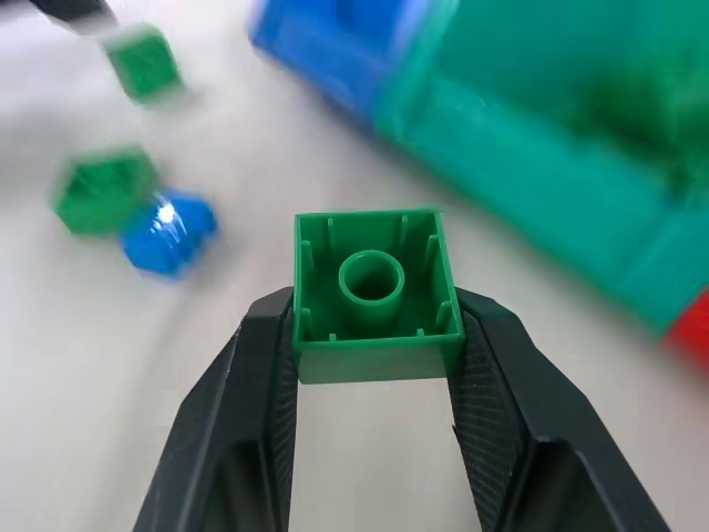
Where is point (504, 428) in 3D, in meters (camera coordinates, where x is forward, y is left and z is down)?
(0.061, -0.022, 0.023)

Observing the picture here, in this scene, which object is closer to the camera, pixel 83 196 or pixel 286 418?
pixel 286 418

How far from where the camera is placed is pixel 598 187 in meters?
0.127

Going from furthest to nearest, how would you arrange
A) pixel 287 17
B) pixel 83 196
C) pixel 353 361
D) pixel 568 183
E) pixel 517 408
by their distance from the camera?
pixel 287 17 → pixel 83 196 → pixel 568 183 → pixel 353 361 → pixel 517 408

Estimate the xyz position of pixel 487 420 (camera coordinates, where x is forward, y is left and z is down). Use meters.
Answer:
(0.067, -0.022, 0.024)

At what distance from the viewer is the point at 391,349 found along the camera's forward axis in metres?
0.079

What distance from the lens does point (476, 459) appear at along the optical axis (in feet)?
0.236

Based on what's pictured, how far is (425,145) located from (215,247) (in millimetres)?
97

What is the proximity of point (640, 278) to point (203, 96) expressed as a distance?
0.860ft

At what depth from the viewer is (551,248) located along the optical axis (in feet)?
0.454

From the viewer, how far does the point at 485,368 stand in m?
0.069

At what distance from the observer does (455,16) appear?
15.9cm

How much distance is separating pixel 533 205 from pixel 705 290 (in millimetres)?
52

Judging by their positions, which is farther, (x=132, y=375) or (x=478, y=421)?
(x=132, y=375)

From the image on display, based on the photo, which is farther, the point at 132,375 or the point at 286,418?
the point at 132,375

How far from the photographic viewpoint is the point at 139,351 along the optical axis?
15.7 centimetres

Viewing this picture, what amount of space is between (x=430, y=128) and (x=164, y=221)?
109 millimetres

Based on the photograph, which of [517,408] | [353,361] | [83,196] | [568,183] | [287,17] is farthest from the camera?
[287,17]

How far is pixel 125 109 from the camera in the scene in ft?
0.919

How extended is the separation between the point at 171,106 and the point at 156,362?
7.43 inches

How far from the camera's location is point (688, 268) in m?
0.111

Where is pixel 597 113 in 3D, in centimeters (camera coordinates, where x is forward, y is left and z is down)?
(20.5, -11.8, -7.1)

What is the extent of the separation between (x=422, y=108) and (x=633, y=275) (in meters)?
0.094
